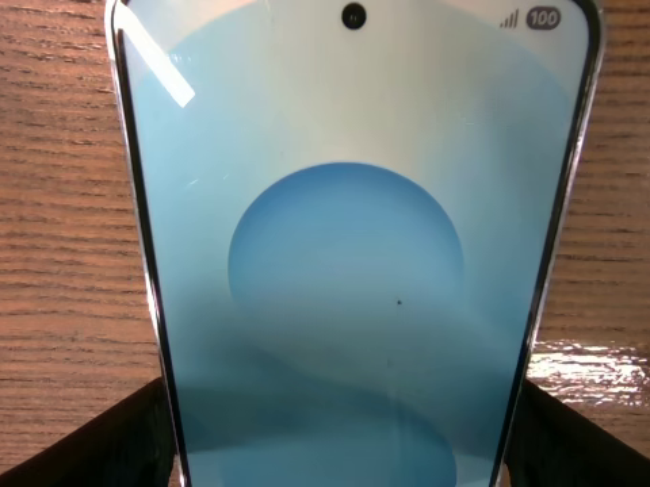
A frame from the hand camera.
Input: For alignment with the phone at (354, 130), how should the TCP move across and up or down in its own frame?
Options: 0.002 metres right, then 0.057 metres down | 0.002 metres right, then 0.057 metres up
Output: 0.002 metres right, then 0.057 metres up
